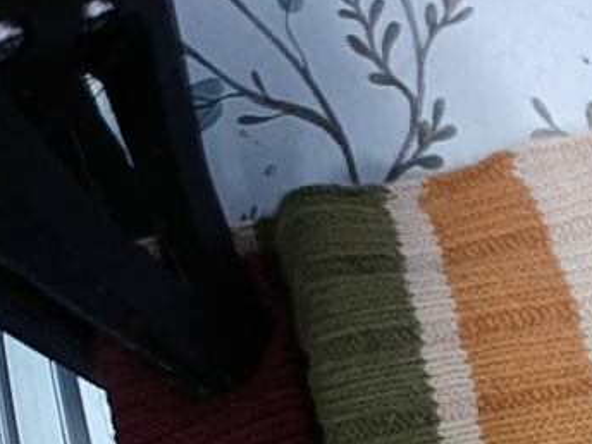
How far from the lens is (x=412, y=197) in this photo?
0.313 feet

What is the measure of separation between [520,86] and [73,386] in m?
0.12

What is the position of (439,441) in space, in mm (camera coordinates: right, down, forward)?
(22, 32, 82)

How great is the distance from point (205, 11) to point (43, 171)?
93 millimetres

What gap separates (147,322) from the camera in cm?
7.8

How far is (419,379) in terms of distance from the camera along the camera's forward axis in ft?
0.28

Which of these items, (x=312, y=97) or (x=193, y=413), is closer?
(x=193, y=413)

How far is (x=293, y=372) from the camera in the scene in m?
0.09

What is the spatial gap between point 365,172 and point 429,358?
0.04m

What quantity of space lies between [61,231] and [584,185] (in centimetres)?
7.9

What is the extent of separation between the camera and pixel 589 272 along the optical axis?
84 mm

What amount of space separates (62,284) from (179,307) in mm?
18

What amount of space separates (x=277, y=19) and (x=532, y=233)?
0.08m

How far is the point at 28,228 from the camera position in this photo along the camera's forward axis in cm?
6.7

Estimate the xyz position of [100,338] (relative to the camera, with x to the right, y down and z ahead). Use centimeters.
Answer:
(-3.1, 1.9, 8.9)

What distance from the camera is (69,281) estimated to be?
7.2 cm

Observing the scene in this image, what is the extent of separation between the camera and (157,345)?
80mm

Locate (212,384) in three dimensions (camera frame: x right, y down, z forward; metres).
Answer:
(-0.012, 0.025, 0.086)

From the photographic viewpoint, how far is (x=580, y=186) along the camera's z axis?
0.291 ft

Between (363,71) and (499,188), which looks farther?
(363,71)
